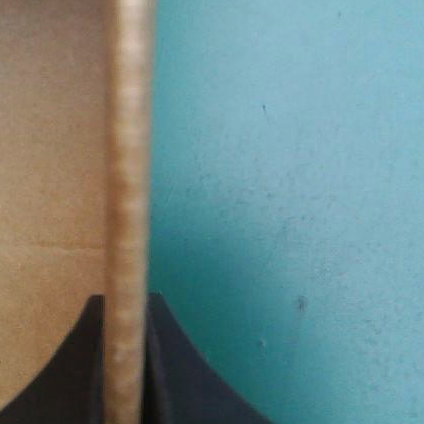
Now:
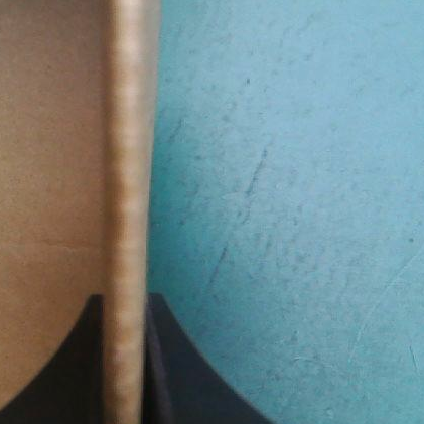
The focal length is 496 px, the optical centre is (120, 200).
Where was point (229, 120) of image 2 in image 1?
hidden
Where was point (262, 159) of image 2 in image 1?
hidden
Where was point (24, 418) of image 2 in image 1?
on the gripper
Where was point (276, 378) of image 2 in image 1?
hidden
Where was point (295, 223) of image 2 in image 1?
hidden
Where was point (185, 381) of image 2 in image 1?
on the gripper
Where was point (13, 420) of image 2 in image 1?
on the gripper
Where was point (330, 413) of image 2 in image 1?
hidden
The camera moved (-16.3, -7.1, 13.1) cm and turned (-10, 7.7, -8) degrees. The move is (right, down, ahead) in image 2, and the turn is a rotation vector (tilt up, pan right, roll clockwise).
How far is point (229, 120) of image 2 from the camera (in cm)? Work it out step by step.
Same point in image 1: hidden, so can't triangulate
Depth by eye ≈ 25.5 cm
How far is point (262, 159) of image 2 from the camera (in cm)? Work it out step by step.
Same point in image 1: hidden, so can't triangulate
Depth by eye ≈ 25.2 cm
